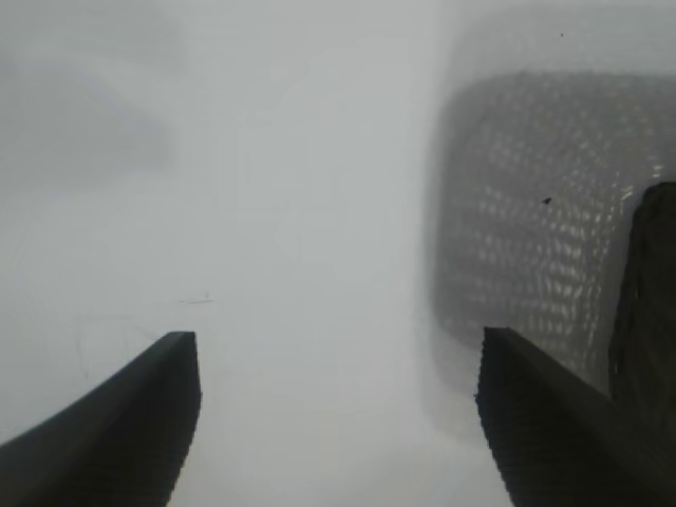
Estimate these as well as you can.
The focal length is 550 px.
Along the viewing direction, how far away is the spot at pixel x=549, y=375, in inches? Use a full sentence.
The spot at pixel x=549, y=375 lies at roughly 3.9 inches from the camera.

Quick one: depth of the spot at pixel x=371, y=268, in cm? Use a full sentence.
The spot at pixel x=371, y=268 sits 29.7 centimeters from the camera.

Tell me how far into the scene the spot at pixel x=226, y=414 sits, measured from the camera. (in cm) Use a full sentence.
The spot at pixel x=226, y=414 is at a depth of 31.5 centimeters.

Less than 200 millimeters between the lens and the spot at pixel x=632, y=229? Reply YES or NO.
NO

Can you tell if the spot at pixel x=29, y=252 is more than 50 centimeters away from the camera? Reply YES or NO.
NO

